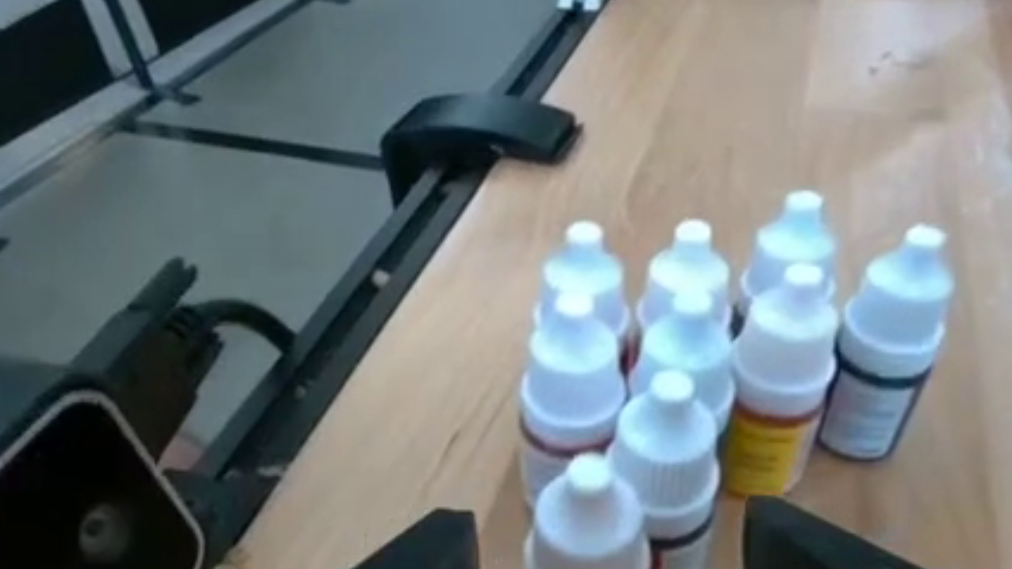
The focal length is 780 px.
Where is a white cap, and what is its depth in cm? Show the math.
Position in the image: (586, 544)
Endpoints: (525, 542), (646, 542)
Span in pixels = 646 - 525 = 121 px
Actual span ≈ 1.6 cm
Depth = focal length · actual span / span in pixels = 780 · 1.6 / 121 = 10.3 cm
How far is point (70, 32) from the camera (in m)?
1.935
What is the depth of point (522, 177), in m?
0.239
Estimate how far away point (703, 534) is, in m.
0.122
